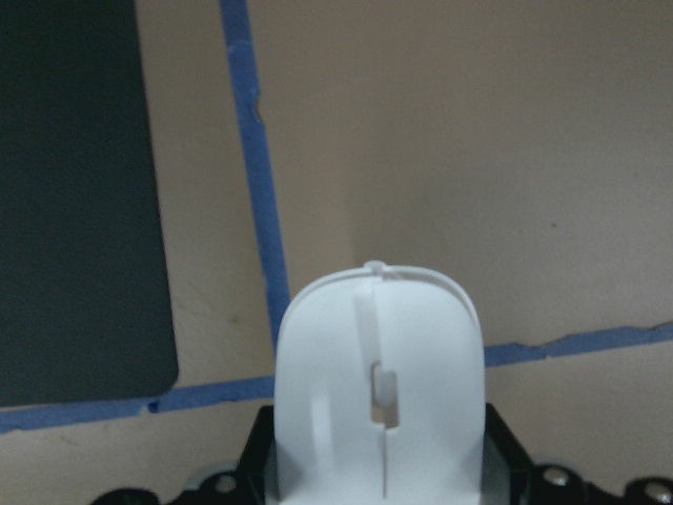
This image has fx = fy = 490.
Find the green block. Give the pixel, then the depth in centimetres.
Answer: I can't spot any green block.
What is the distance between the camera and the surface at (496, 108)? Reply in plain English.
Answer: The camera is separated from the surface at (496, 108) by 19.8 cm.
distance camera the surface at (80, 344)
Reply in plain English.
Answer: The camera sees the surface at (80, 344) at a depth of 19.8 cm.
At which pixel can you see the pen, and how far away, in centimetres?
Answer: I can't see the pen here.
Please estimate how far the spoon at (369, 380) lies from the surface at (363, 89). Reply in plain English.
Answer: I can't answer that: there isn't a spoon in the photo.
